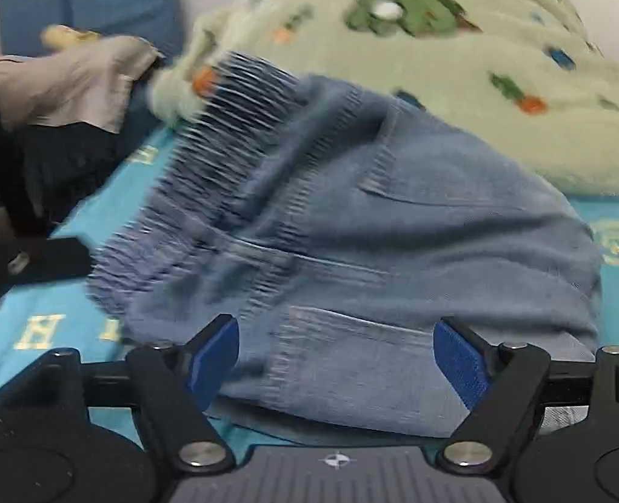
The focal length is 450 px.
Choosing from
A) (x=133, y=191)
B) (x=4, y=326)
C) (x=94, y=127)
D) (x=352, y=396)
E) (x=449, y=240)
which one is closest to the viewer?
(x=352, y=396)

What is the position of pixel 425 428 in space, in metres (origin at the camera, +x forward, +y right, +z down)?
(0.219, 0.059, 0.093)

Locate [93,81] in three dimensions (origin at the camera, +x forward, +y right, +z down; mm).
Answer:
(787, -439, -328)

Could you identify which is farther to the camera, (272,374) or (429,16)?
(429,16)

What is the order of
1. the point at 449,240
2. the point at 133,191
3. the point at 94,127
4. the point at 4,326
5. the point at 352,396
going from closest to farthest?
the point at 352,396, the point at 449,240, the point at 4,326, the point at 133,191, the point at 94,127

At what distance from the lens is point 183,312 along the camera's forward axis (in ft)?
0.859

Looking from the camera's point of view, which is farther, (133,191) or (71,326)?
(133,191)

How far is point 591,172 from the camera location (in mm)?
424

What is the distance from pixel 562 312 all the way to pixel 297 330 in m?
0.147

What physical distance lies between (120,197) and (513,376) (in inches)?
21.39

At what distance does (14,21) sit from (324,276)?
4.542 ft

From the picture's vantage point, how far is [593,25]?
90.3cm

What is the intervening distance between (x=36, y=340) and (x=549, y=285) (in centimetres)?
39.0

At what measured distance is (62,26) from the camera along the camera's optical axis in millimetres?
1010

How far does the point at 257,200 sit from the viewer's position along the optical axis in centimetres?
27.5

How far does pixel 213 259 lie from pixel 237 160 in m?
0.062

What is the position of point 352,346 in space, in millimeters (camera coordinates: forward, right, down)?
(233, 22, 50)

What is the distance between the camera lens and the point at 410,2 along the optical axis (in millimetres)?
585

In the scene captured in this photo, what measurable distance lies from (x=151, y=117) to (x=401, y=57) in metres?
0.609

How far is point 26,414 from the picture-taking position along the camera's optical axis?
0.062 metres

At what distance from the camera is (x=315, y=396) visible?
0.735 feet

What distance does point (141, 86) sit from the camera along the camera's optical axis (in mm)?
915
